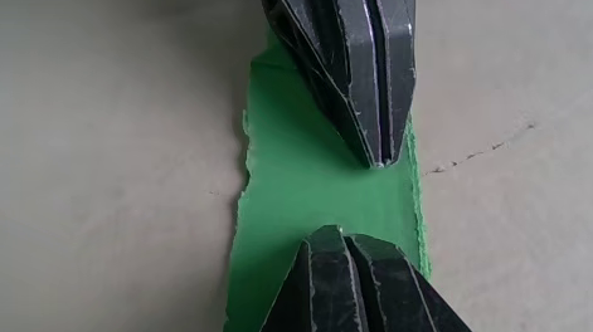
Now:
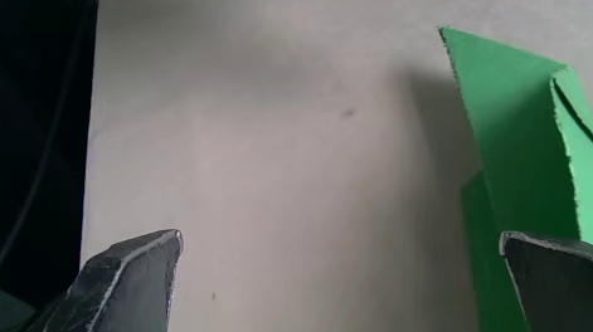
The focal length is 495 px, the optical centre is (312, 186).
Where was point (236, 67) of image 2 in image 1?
out of view
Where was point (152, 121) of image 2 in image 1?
out of view
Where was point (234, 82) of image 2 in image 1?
out of view
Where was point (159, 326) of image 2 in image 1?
on the gripper
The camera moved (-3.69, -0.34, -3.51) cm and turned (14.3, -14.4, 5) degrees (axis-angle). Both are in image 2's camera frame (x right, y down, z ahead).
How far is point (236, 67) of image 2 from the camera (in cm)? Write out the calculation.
Match in image 1: out of view, so can't triangulate
Estimated depth ≈ 23.9 cm
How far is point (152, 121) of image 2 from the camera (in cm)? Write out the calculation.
Match in image 1: out of view, so can't triangulate
Estimated depth ≈ 22.9 cm
